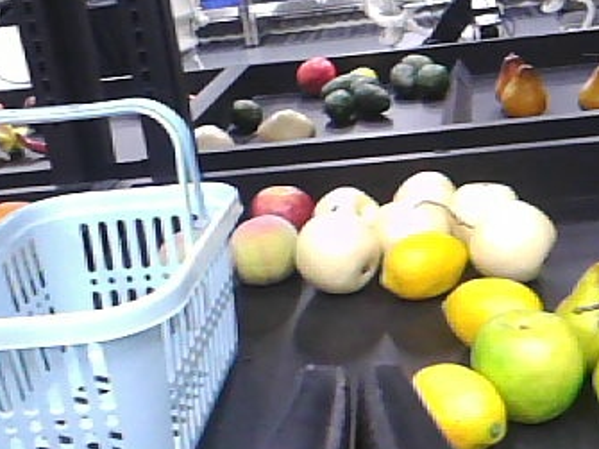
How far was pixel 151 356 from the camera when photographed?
0.566 m

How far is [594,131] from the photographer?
1.154 m

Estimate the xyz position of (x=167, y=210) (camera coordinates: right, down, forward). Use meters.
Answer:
(-0.116, -0.012, 0.782)

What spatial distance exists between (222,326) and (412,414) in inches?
24.98

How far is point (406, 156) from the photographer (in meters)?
1.097

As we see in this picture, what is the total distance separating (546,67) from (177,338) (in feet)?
4.610

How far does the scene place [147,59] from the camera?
44.07 inches

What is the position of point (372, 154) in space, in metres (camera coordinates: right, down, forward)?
(0.099, -0.095, 1.198)

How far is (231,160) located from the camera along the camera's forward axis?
1221 mm

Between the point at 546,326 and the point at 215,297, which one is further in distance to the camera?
the point at 215,297

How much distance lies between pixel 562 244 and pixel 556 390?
366 millimetres

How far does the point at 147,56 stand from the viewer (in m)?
1.119

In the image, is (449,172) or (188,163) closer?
(188,163)

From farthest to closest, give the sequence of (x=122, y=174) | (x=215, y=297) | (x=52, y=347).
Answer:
(x=122, y=174) > (x=215, y=297) > (x=52, y=347)

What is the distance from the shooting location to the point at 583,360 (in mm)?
655

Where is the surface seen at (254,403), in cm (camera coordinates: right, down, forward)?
(-3.6, 14.3, 71.2)

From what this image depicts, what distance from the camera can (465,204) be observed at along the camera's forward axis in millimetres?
922

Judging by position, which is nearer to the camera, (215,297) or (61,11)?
(215,297)

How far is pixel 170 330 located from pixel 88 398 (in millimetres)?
67

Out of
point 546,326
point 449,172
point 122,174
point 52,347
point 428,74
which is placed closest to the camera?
point 52,347

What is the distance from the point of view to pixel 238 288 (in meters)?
0.949

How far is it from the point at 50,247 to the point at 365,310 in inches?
11.58

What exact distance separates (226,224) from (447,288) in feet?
0.850
